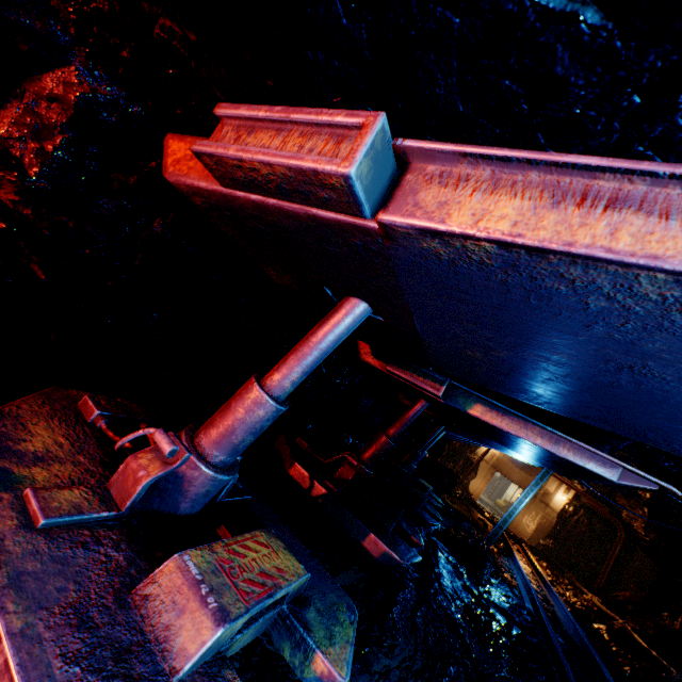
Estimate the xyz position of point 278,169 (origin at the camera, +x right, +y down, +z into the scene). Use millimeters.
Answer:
(-188, -515, 1026)

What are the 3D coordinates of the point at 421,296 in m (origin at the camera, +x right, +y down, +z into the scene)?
(0.32, -0.18, 1.35)

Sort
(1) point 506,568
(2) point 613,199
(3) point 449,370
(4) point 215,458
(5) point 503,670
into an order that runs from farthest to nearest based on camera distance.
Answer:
(1) point 506,568 → (5) point 503,670 → (3) point 449,370 → (4) point 215,458 → (2) point 613,199

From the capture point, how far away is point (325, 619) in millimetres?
1833

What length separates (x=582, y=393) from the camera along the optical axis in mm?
1586

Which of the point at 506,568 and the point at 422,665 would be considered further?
the point at 506,568

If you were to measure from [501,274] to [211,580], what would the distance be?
1540mm

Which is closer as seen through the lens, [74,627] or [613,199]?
[613,199]

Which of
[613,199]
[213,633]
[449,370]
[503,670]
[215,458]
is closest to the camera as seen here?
[613,199]

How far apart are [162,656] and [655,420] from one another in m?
2.13

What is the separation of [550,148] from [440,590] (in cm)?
449

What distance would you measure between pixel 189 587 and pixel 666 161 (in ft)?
6.41

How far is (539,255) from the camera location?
2.69 feet

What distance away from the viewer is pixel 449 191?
931 millimetres

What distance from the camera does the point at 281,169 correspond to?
1.02 metres

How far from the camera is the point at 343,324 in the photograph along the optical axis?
5.91 feet

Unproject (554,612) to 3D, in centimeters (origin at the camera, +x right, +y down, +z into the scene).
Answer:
(439, 558, 701)

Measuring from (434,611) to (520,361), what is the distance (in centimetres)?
303

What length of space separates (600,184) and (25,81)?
121 inches

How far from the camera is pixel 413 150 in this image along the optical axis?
0.97m

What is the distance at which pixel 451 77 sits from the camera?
0.84 metres

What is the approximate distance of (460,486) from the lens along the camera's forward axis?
61.6 feet
